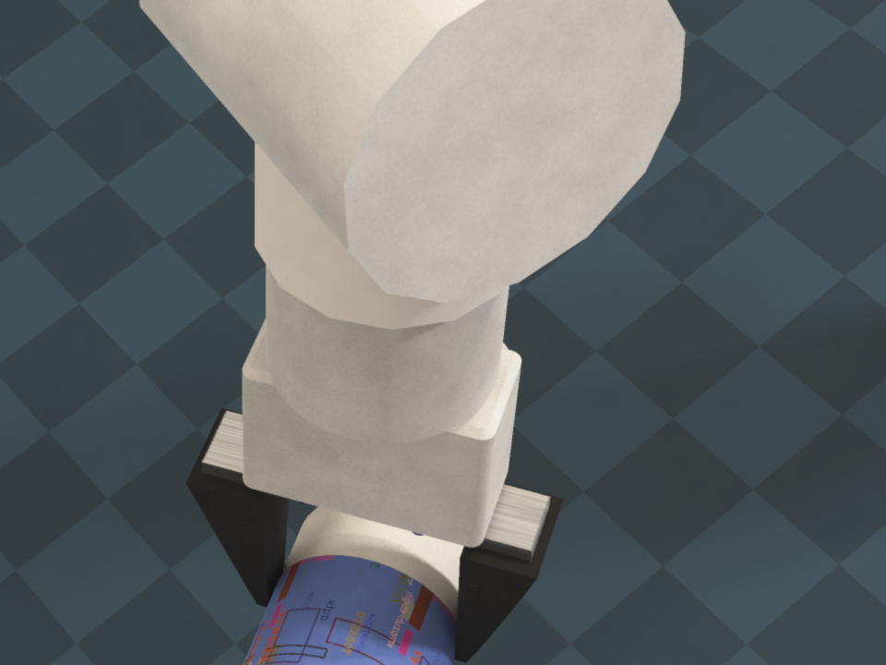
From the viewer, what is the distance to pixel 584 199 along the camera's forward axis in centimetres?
56.5

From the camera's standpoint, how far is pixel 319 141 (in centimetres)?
52.0

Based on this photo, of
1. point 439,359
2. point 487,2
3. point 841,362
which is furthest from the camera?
point 841,362

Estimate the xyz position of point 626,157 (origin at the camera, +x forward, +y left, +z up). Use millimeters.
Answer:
(564, -43, 41)

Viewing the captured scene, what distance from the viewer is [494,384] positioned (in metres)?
0.648

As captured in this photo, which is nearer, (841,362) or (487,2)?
(487,2)

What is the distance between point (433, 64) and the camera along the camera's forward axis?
506 millimetres

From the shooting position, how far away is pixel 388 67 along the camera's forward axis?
50.5 cm

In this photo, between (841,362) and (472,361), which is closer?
(472,361)

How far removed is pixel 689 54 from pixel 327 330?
60.5 cm

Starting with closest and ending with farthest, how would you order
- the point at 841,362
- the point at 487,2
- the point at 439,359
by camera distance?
1. the point at 487,2
2. the point at 439,359
3. the point at 841,362

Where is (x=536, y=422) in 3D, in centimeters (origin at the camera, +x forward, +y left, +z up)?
(107.3, -4.2, -4.0)

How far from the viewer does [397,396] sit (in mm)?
619

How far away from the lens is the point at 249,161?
1199 millimetres

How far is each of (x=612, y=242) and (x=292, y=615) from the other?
1.452 feet

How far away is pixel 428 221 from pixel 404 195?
0.013 meters

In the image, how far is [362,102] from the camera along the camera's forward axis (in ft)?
1.664

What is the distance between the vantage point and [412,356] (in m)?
0.609

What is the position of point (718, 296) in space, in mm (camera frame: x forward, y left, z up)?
(1091, -125, 16)

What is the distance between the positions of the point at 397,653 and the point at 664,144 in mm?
491

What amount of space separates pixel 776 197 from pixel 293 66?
0.619m

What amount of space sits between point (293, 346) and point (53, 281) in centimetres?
58.2

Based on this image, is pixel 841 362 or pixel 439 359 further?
pixel 841 362
